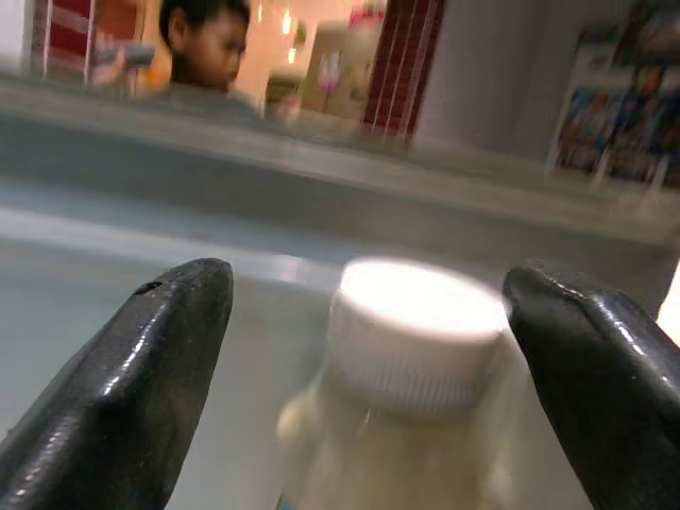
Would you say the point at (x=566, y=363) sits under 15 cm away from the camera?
Yes.
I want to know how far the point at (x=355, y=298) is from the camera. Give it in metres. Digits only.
0.09
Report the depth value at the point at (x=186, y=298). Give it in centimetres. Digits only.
7
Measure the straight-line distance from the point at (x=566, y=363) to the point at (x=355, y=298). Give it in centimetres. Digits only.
4
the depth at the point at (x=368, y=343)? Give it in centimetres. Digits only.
9
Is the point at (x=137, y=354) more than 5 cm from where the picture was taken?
Yes.
